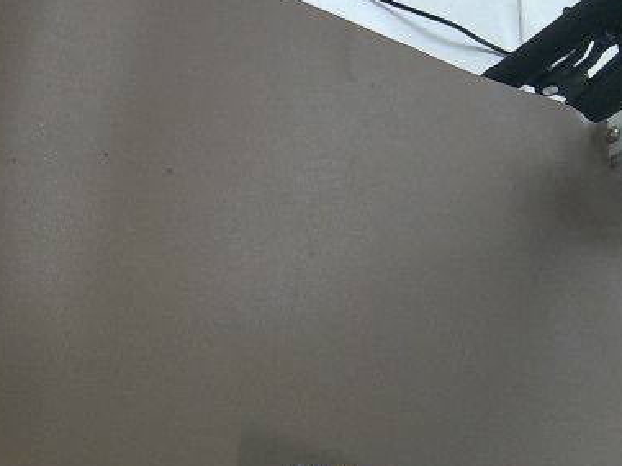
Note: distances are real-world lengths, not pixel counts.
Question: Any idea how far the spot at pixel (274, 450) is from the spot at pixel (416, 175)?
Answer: Looks like 15.7 cm.

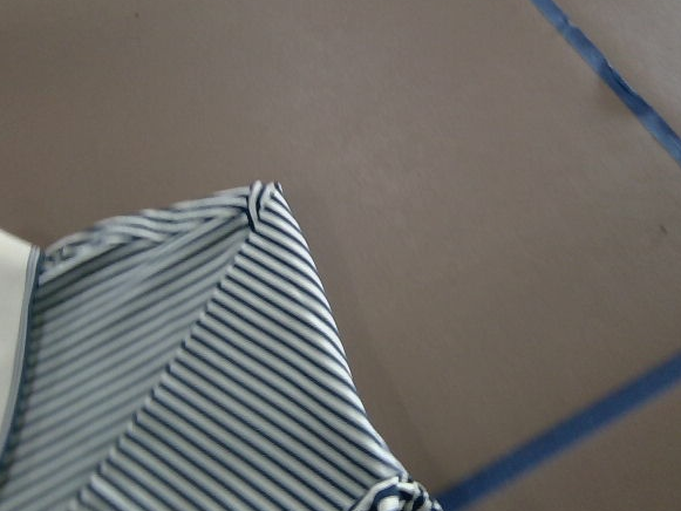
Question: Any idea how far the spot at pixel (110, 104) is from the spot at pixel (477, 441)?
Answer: Looks like 27.1 cm.

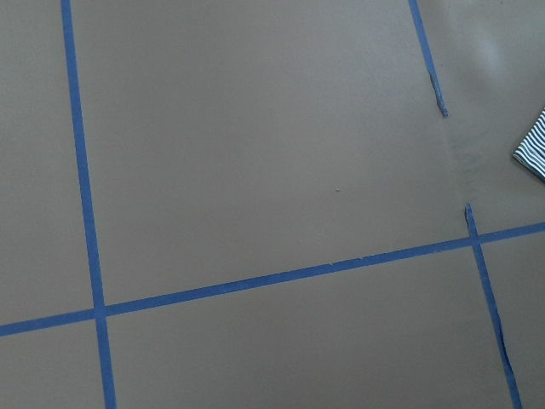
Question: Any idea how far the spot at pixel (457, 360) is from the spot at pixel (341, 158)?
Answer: Looks like 24.7 cm.

